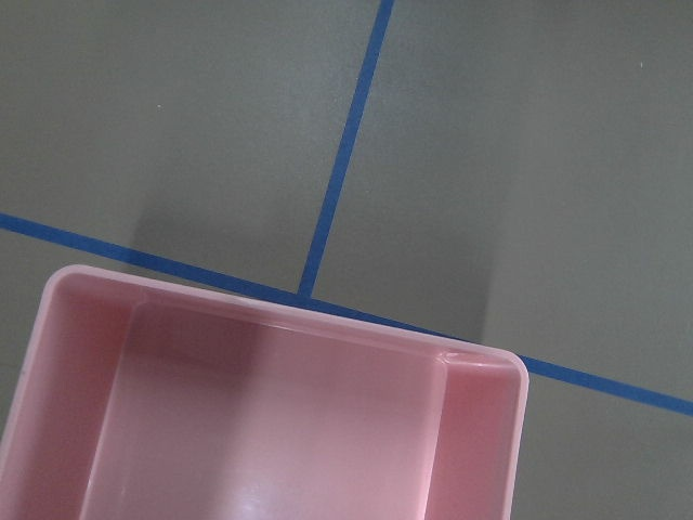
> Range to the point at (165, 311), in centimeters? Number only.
34.1
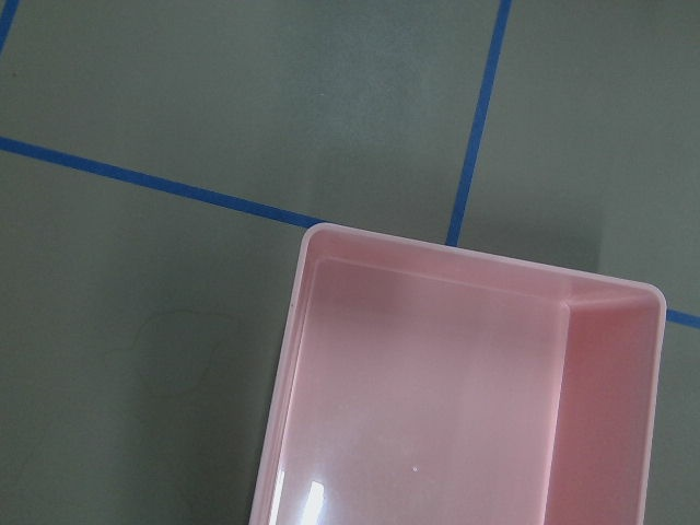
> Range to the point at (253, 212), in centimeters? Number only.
41.7
